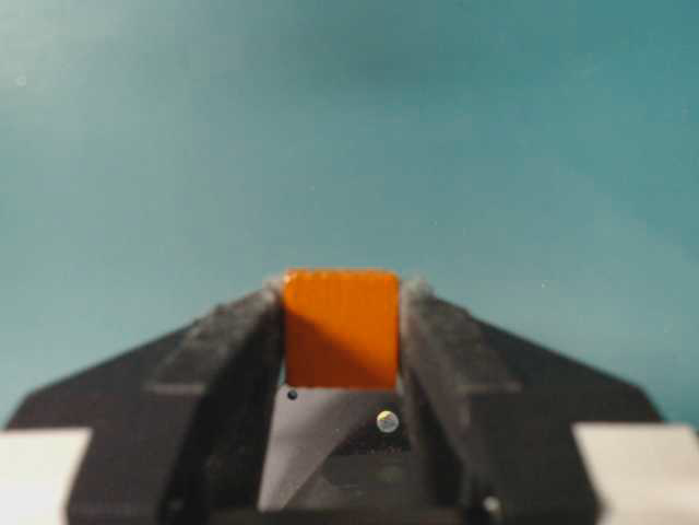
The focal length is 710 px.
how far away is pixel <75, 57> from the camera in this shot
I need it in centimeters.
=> About 36.4 centimeters.
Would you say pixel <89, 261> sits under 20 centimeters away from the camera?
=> Nope.
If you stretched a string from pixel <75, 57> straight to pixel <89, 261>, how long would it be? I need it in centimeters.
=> About 10.5 centimeters.
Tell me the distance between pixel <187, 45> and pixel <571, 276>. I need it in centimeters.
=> About 22.7 centimeters.
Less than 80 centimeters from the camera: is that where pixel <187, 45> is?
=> Yep.
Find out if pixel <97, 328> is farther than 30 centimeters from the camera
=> Yep.
